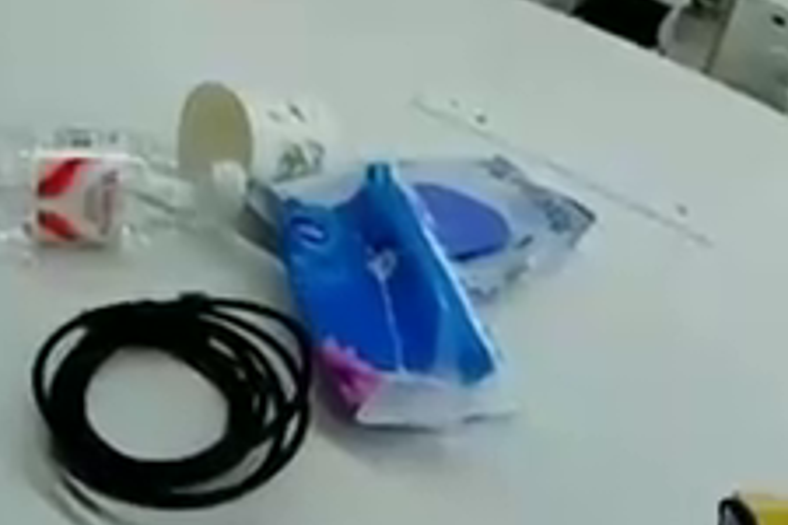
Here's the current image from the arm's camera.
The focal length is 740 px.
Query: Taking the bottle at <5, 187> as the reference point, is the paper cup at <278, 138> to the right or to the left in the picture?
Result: right
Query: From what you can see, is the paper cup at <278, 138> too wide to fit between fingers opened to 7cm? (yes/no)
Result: no
